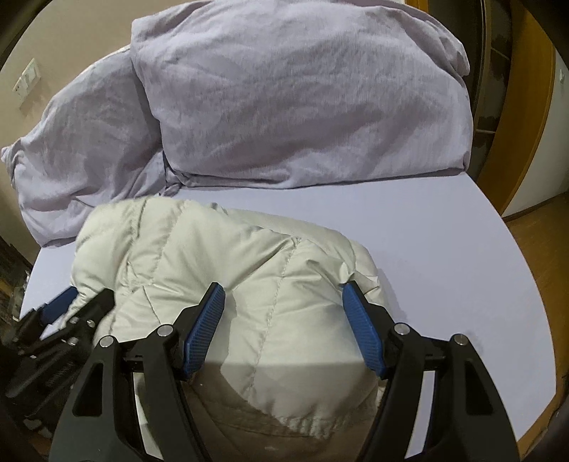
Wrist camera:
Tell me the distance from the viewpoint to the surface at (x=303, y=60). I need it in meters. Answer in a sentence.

In this image, the depth of the surface at (x=303, y=60) is roughly 0.203 meters.

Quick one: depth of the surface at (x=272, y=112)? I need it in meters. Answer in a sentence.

The surface at (x=272, y=112) has a depth from the camera of 0.251 meters.

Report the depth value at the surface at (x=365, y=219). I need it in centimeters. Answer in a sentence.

The distance from the camera to the surface at (x=365, y=219) is 27.7 centimeters.

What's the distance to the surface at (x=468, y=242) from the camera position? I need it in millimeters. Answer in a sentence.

The surface at (x=468, y=242) appears at a camera distance of 223 millimeters.

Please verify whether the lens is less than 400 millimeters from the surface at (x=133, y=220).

Yes

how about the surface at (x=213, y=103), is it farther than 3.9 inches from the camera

Yes

